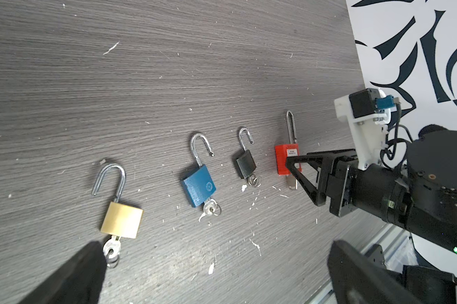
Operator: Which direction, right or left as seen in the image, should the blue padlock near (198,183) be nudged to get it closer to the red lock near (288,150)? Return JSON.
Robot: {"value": "right"}
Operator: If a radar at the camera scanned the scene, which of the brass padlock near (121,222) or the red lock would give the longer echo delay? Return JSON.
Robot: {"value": "the red lock"}
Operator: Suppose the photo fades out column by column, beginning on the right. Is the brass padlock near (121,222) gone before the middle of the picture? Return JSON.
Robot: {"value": "no"}
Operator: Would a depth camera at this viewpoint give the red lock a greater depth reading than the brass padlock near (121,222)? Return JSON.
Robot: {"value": "yes"}
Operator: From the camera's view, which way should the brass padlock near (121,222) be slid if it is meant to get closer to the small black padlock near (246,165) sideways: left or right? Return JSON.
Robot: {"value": "right"}
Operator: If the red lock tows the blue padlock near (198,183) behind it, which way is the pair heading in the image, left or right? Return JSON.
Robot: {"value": "right"}
